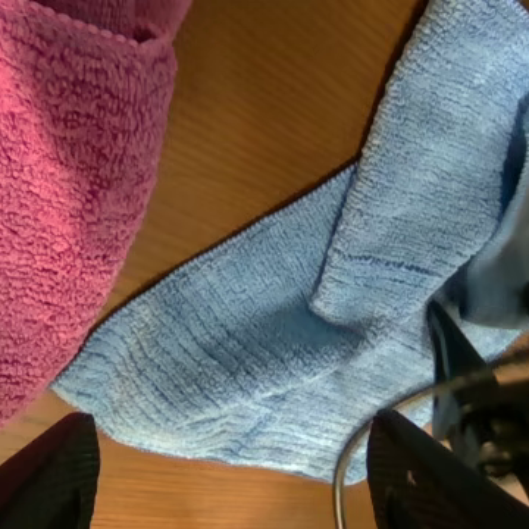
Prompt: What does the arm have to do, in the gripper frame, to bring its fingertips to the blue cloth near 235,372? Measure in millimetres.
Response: 7mm right, 99mm down and 143mm forward

